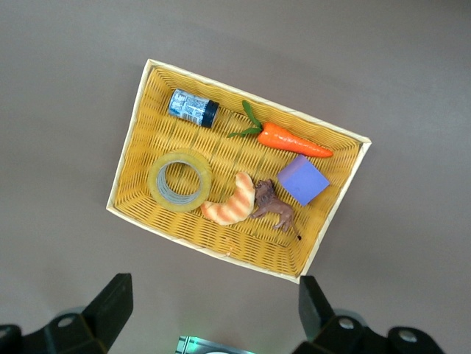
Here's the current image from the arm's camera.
(1) If a robot asked for the item further right, in the camera's view, chose wrongly, which did it take, the croissant located at column 228, row 213 or the purple block located at column 303, row 181?
Solution: the croissant
(2) Would a sideways shift to the camera's right take the gripper away from or toward the tape located at column 174, row 202?
Solution: away from
(3) Which direction, right or left as seen by the camera, moves the blue-white label located at column 187, row 106 horizontally farther from the orange toy carrot located at column 275, row 136?
Solution: left
(4) If the croissant located at column 228, row 213 were stacked directly on top of the purple block located at column 303, row 181, which way would the croissant located at column 228, row 213 have to shift sideways in the image: right or left?
Solution: right
(5) In the camera image, which way does the gripper travel when it goes straight from the tape located at column 174, row 202 over to the orange toy carrot located at column 275, row 136: right or left?
Solution: right
